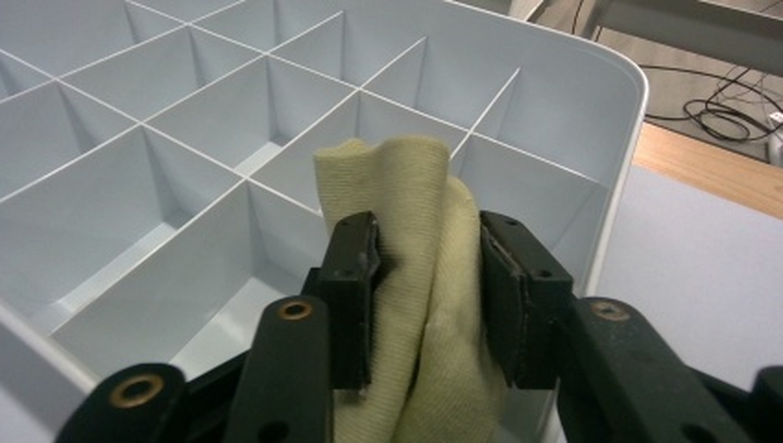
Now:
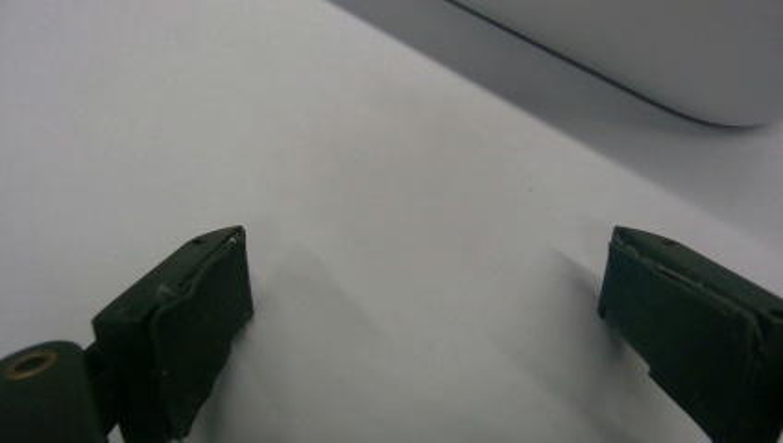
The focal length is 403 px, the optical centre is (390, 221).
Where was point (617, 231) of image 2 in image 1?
on the gripper
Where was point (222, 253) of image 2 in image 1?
on the gripper
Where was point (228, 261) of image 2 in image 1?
on the gripper
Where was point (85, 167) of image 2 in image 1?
out of view
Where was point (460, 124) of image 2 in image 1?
out of view
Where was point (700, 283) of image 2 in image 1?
on the gripper
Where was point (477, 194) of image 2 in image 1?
out of view
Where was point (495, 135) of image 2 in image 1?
out of view
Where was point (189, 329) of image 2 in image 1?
on the gripper
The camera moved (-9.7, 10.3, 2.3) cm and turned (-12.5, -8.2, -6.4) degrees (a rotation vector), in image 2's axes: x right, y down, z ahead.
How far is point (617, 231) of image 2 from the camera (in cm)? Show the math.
Match in image 1: it moves with the camera, so can't triangulate
Estimated depth ~ 8.3 cm
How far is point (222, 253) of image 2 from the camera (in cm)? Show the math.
Match in image 1: it moves with the camera, so can't triangulate
Estimated depth ~ 7.7 cm
